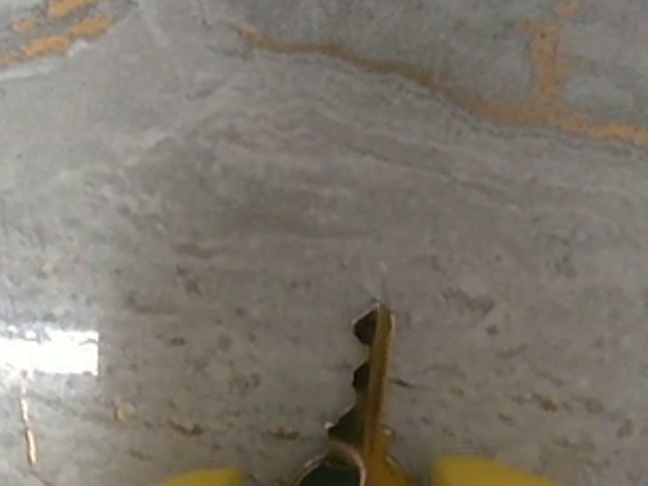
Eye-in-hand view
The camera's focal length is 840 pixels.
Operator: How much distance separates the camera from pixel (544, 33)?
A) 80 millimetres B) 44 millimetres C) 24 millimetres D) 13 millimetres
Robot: A) 80 millimetres
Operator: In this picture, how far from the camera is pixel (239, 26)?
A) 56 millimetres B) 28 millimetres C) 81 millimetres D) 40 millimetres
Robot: C) 81 millimetres
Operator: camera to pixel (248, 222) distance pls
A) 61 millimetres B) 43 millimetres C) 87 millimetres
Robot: C) 87 millimetres
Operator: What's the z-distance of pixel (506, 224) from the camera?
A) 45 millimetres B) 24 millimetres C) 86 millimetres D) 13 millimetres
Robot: C) 86 millimetres
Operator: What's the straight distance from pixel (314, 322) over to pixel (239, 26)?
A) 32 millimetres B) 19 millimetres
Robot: A) 32 millimetres
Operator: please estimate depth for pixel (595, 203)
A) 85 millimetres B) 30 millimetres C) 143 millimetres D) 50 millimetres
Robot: A) 85 millimetres
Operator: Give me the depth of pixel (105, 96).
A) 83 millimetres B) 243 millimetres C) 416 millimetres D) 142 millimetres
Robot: A) 83 millimetres
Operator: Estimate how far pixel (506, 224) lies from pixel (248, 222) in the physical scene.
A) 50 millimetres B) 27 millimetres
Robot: B) 27 millimetres
